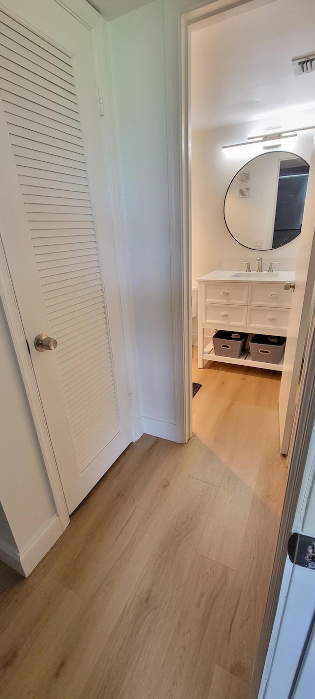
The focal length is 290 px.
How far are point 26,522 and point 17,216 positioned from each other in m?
1.13

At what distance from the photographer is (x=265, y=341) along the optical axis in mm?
2559

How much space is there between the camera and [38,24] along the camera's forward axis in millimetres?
913

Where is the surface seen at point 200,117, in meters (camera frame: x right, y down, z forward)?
(0.33, -1.80, 2.21)

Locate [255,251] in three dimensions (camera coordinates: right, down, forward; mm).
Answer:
(906, -901, 2629)

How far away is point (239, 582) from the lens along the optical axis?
1.09 metres

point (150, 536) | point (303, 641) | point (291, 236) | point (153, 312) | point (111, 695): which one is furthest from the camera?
point (291, 236)

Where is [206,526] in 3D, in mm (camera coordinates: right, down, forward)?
(226, 807, 1300)

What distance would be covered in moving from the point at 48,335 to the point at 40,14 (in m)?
1.04

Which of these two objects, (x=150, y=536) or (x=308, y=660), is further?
(x=150, y=536)

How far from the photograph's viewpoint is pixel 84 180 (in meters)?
1.18

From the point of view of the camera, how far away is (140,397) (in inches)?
71.2

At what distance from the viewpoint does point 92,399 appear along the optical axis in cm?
140

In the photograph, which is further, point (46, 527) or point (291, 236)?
point (291, 236)

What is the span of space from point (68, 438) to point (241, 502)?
0.90m

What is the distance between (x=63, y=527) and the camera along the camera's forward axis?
1.30 meters

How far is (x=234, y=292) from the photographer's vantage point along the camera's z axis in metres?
2.35

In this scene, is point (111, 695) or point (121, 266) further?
point (121, 266)

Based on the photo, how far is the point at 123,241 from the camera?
1.46 meters

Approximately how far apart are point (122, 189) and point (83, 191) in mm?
292

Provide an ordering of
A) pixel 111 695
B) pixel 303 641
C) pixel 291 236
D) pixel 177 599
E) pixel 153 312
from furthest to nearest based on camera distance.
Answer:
pixel 291 236
pixel 153 312
pixel 177 599
pixel 111 695
pixel 303 641

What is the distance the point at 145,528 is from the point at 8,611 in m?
0.57

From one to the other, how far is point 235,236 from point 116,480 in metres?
2.30
